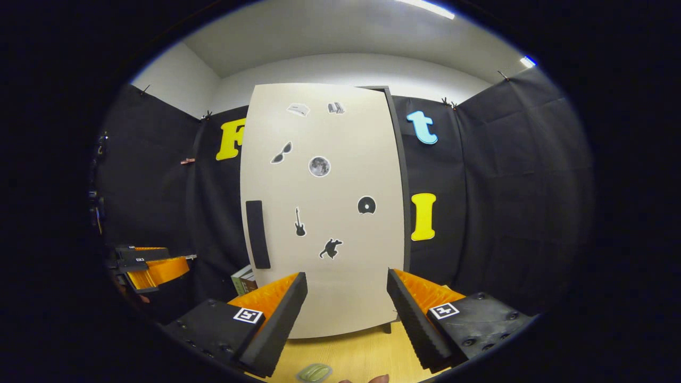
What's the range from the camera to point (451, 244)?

86.8 cm

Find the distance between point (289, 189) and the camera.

31.4 cm

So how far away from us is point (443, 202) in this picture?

87.4 cm

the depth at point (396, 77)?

93.0 cm

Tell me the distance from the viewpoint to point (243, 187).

29.1 cm

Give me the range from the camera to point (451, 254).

86.7 cm

